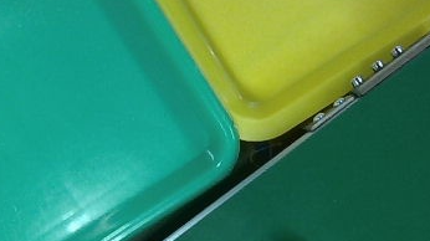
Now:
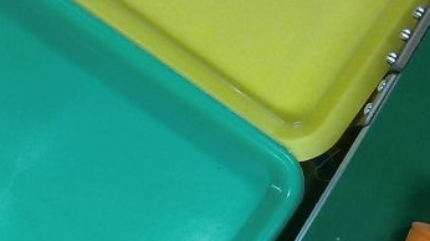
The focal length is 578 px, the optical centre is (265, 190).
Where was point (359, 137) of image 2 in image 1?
[301, 139]
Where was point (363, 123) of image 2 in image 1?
[308, 129]
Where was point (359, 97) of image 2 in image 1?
[314, 105]
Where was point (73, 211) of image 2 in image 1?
[10, 99]
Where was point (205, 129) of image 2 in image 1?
[166, 75]
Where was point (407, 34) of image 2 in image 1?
[378, 66]
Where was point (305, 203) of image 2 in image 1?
[227, 180]
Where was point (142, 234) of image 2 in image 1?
[68, 146]
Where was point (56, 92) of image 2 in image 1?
out of view
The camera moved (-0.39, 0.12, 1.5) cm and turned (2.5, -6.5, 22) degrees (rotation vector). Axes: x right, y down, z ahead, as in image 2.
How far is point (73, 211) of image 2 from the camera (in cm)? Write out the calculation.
In image 1: (10, 99)
Lens distortion: small
Corrected for the turn = (10, 99) rotated by (-2.5, 6.5, -22) degrees = (74, 213)
Disparity in y = 213 - 211 = 2 px, too small to triangulate
Depth ≈ 39.9 cm
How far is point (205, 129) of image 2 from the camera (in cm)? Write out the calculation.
In image 1: (166, 75)
Lens distortion: small
Corrected for the turn = (166, 75) rotated by (-2.5, 6.5, -22) degrees = (201, 134)
Disparity in y = 134 - 129 = 5 px, too small to triangulate
Depth ≈ 38.3 cm
